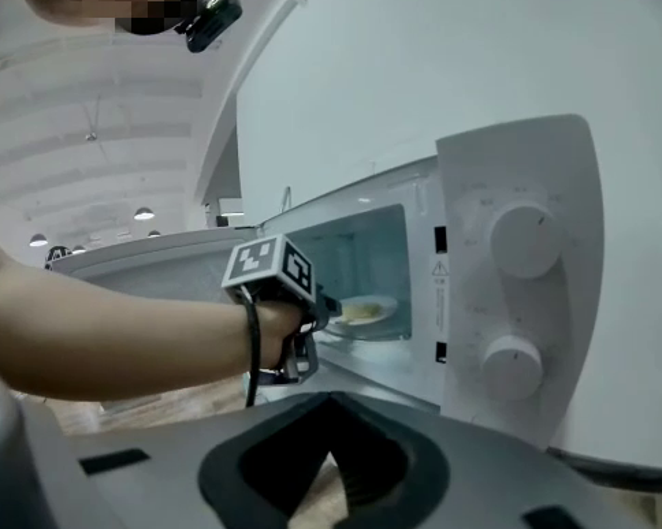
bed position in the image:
No bed in this image
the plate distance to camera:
40 centimetres
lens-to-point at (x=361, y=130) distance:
60 centimetres
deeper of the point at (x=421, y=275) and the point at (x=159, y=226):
The point at (x=159, y=226)
